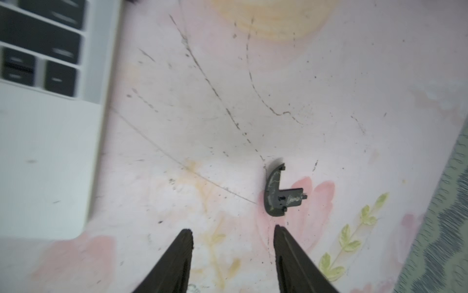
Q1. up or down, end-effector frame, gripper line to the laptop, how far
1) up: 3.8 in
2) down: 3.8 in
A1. 1

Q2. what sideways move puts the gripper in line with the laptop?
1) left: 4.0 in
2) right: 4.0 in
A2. 1

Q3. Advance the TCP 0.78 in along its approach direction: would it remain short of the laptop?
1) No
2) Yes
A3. 2

